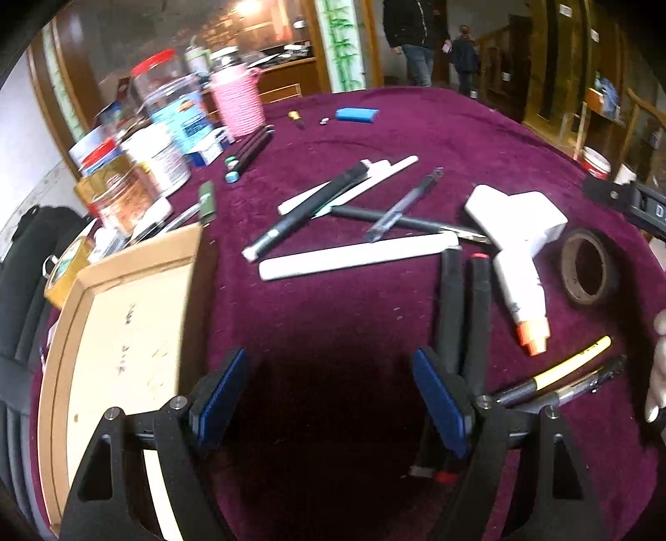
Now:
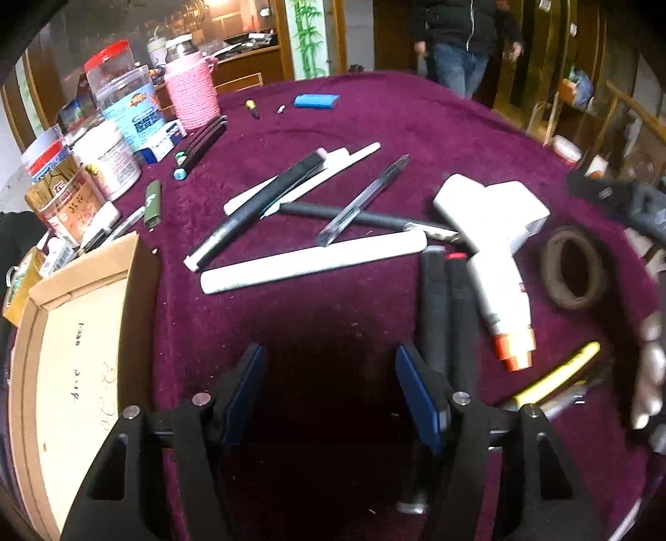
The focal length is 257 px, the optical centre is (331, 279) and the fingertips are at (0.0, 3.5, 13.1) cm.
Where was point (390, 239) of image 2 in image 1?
[426, 239]
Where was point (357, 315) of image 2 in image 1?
[399, 301]
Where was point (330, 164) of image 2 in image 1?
[373, 174]
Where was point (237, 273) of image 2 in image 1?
[292, 263]
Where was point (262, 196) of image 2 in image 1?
[315, 199]
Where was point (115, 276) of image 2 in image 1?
[172, 263]
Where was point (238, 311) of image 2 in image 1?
[293, 295]
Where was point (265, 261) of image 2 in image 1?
[318, 254]
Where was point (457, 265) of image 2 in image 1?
[480, 263]
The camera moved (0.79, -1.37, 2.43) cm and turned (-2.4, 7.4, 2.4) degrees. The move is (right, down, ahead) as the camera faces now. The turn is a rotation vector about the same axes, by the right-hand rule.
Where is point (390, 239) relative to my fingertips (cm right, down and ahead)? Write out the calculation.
In image 1: (426, 239)
Lens distortion: too large to triangulate
Depth by eye ≈ 15.4 cm
Right of the camera = (x - centre x) · depth / focal length = (390 - 331) · 15.4 / 257 = 3.5 cm
Down from the camera = (y - centre y) · depth / focal length = (239 - 279) · 15.4 / 257 = -2.4 cm
Offset = (right, down, depth) - fingertips = (3.5, -2.4, 15.4) - (0.0, 3.5, 13.1) = (3.5, -5.9, 2.3) cm
Between the fingers? no
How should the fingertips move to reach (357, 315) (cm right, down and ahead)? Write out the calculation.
In image 1: (399, 301)
Lens distortion: small
Corrected for the turn = (399, 301) rotated by (2.4, -7.4, -2.4) degrees = (365, 288)
Shift in y = 288 - 315 = -27 px
Pixels from centre = 288 - 279 = 9 px
Depth = (focal length · move down - pixels from centre · move ahead) / shift = (257 · (-1.37) - 9 · 2.43) / (-27) = (-352.09 - 21.87) / (-27) = -373.96 / (-27) = 13.9 cm
Right of the camera = (x - centre x) · depth / focal length = (357 - 331) · 13.9 / 257 = 1.4 cm
Down from the camera = (y - centre y) · depth / focal length = (315 - 279) · 13.9 / 257 = 1.9 cm
Offset = (right, down, depth) - fingertips = (1.4, 1.9, 13.9) - (0.0, 3.5, 13.1) = (1.4, -1.6, 0.8) cm
Between the fingers? maybe
